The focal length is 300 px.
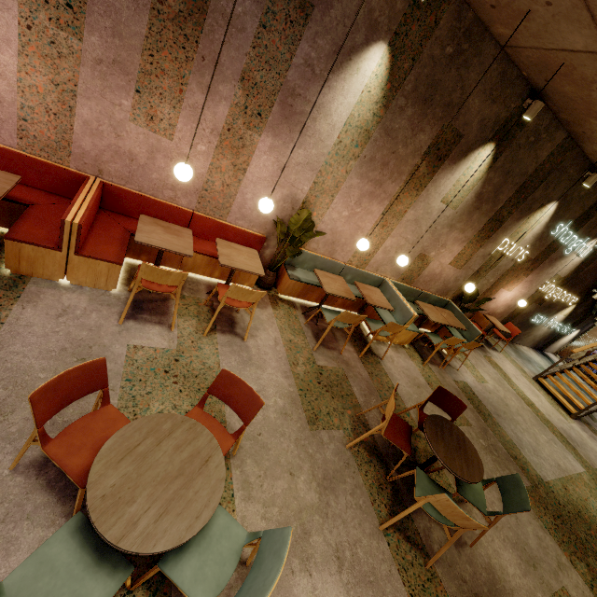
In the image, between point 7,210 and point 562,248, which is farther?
point 562,248

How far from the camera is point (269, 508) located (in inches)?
104

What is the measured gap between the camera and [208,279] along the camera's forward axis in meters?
4.71

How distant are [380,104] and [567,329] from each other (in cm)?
1199

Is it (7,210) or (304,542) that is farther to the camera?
(7,210)

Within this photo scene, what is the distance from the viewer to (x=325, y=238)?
17.8 ft

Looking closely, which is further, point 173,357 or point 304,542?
point 173,357

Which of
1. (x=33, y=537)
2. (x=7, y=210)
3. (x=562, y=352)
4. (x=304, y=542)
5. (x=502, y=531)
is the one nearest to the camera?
(x=33, y=537)

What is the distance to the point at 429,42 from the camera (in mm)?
3854

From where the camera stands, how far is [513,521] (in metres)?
3.98

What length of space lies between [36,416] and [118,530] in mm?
811

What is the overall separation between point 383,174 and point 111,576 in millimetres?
5397

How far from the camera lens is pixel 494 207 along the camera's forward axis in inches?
239

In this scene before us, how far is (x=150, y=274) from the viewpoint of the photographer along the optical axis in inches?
122

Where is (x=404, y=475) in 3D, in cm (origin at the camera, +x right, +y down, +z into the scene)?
(118, 197, 332)

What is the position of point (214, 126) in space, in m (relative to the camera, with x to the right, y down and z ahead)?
(-1.08, -2.20, 3.81)

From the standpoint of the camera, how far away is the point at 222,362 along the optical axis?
11.8 feet

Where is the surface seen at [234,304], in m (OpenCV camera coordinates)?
(-0.82, 0.08, 3.82)

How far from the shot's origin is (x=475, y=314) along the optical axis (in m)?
8.22

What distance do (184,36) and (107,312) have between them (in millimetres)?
3102

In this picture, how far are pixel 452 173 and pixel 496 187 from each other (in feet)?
3.99

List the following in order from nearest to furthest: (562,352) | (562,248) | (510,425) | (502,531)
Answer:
(502,531)
(510,425)
(562,248)
(562,352)

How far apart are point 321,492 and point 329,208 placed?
405 cm
